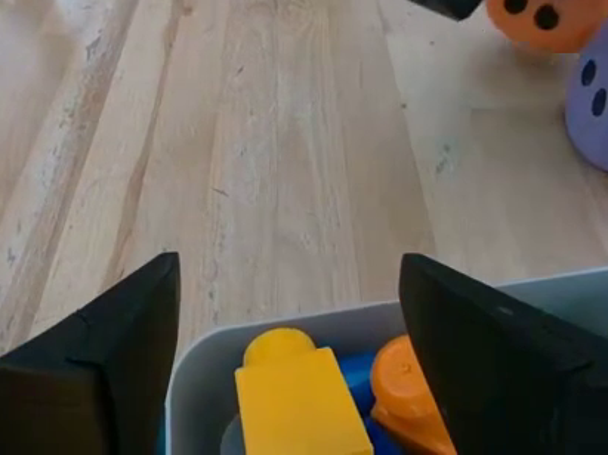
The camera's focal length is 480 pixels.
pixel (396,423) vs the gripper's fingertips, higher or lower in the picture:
Lower
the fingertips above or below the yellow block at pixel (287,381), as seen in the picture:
Above
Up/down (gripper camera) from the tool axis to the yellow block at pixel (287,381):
Down
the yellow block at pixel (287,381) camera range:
14.1 cm
